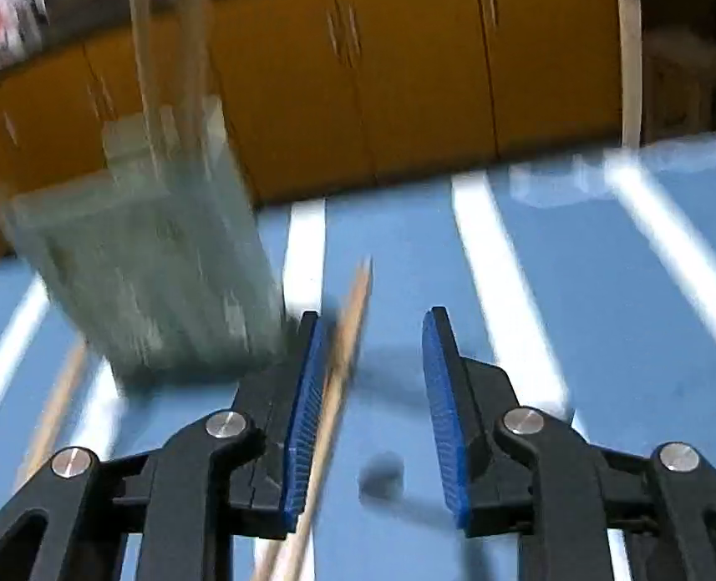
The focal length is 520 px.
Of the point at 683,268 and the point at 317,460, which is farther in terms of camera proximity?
the point at 683,268

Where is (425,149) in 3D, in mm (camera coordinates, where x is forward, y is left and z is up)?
(1492, -203, 418)

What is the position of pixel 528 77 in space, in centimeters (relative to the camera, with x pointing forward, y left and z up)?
(132.2, -49.0, 59.6)

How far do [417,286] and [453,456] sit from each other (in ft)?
0.853

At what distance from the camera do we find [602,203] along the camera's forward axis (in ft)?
1.174

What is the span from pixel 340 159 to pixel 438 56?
16.75 inches

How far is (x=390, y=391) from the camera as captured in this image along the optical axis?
282 mm

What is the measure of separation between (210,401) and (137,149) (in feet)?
0.504

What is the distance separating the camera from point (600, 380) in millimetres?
252

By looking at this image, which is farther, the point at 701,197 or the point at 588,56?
the point at 588,56

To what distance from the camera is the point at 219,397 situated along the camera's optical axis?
11.88 inches

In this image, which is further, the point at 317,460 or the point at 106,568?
the point at 317,460

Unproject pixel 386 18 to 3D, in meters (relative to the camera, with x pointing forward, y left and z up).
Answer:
(1.214, -0.072, 0.707)

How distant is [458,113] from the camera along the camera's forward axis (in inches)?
55.27

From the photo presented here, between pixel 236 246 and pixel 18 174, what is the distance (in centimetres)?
173.9

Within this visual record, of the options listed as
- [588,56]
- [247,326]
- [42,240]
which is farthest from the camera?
[588,56]

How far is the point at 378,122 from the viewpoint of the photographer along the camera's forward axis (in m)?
1.424

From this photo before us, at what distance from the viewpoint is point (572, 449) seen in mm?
75

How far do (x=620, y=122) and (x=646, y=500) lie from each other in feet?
5.425

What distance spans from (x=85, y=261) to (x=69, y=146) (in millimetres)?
1508

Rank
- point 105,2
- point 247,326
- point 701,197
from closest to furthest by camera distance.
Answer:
point 247,326 < point 701,197 < point 105,2

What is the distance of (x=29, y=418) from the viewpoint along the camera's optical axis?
0.310m

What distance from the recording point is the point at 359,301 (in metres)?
0.335
